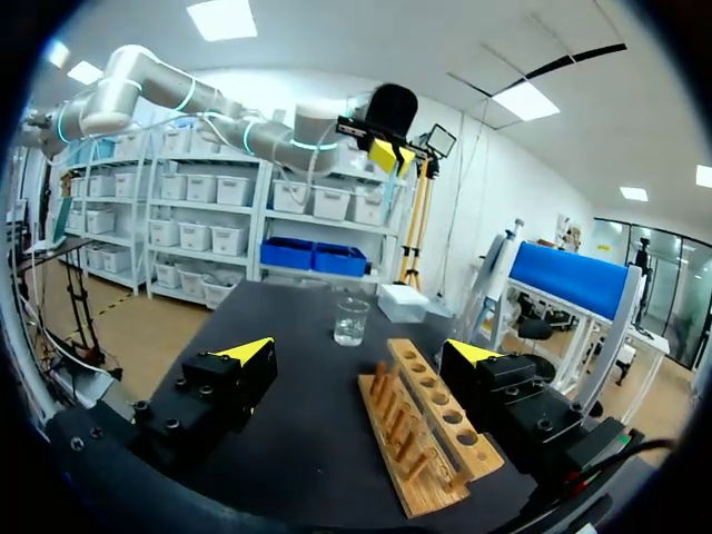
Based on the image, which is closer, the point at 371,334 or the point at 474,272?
the point at 371,334

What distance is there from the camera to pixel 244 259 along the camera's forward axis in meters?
1.75

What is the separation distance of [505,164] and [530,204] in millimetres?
788

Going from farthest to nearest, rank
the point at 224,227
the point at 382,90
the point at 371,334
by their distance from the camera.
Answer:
the point at 224,227
the point at 371,334
the point at 382,90

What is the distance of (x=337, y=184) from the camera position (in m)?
2.14

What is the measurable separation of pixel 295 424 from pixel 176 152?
228.1 cm

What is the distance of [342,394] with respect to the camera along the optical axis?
30.8 centimetres

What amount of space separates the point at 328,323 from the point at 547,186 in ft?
13.99

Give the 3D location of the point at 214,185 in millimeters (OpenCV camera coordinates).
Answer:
(-1258, -644, 1654)

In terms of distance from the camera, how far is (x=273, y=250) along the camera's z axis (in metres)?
1.72

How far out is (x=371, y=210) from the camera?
5.964ft

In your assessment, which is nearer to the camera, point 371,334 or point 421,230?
point 371,334

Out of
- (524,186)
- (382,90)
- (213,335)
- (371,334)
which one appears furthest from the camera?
(524,186)

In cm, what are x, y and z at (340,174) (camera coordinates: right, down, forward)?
(-16.2, -70.0, 181.3)

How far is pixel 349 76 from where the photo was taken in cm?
203.9

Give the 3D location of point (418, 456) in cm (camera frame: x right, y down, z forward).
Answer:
(5.1, 17.2, 14.7)

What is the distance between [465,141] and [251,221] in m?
2.59

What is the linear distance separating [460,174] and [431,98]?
1017 millimetres

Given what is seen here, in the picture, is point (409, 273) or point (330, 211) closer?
point (330, 211)

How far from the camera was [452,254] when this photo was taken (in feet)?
8.87

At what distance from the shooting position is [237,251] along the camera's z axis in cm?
179.3

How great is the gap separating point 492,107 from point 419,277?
2.28 metres

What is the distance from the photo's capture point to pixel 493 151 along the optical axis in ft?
8.46
